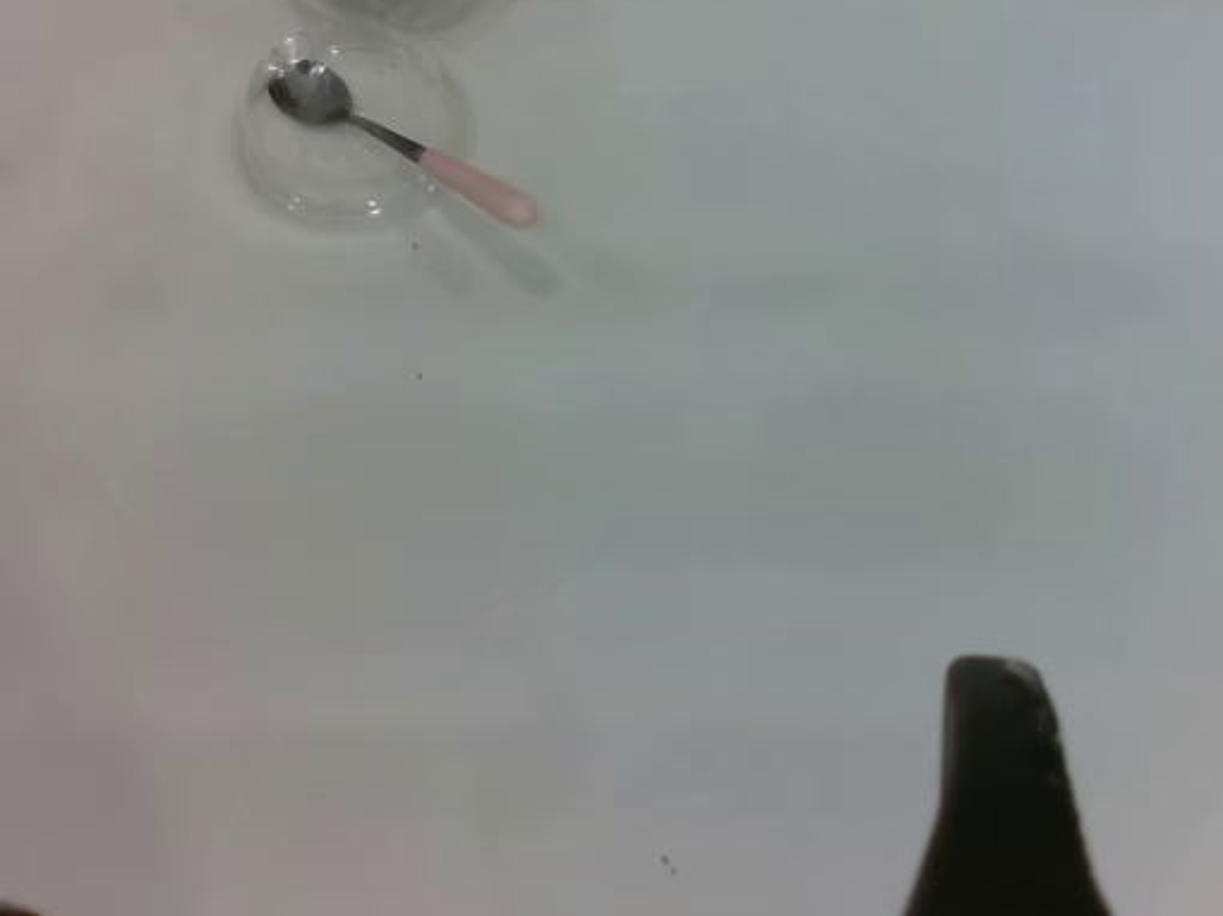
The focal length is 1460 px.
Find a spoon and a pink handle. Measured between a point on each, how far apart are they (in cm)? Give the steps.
Spoon: at (305, 89), depth ≈ 55.8 cm
Pink handle: at (476, 185), depth ≈ 53.9 cm
Offset in the image plane ≈ 7.8 cm
Depth offset = 55.8 - 53.9 = 1.9 cm
Distance = √(offset in the image plane² + depth offset²) = √(7.8² + 1.9²) = 8.0 cm
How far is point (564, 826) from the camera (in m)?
0.441
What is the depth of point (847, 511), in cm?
49.2
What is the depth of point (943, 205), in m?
0.552
